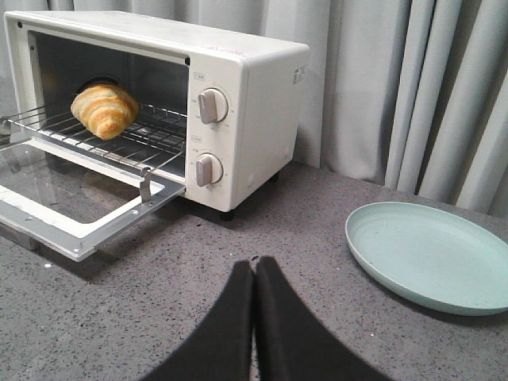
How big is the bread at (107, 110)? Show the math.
Actual size ≈ 7.7 cm
Opposite edges: (85, 89), (125, 128)
Size in the image = √((125 − 85)² + (128 − 89)²) = 56 px
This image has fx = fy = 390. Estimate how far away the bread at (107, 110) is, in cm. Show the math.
Distance = focal length × actual size / size in the image = 390 × 7.7 / 56 = 53.6 cm
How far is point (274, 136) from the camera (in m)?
0.518
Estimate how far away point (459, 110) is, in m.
0.578
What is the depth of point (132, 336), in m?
0.325
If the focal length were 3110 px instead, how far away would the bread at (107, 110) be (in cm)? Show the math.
Distance = focal length × actual size / size in the image = 3110 × 7.7 / 56 = 427.6 cm
